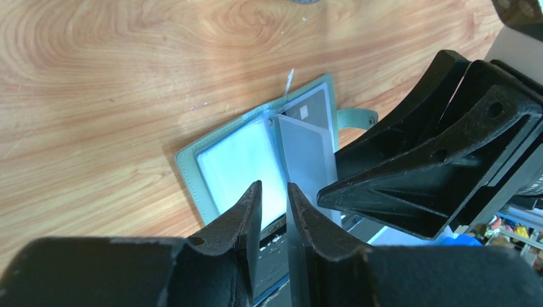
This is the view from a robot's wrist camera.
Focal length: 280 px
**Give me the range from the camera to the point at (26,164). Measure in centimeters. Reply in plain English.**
The point at (26,164) sits 13.8 centimeters from the camera.

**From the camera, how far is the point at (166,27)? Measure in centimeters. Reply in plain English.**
The point at (166,27) lies at roughly 16.0 centimeters from the camera.

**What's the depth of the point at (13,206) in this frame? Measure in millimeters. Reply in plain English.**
In this image, the depth of the point at (13,206) is roughly 140 millimeters.

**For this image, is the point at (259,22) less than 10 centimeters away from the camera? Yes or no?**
No

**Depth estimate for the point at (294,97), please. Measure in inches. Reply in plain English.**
The point at (294,97) appears at a camera distance of 9.1 inches.

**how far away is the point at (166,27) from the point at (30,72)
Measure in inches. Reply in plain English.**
A straight line from the point at (30,72) to the point at (166,27) would be 2.8 inches long.

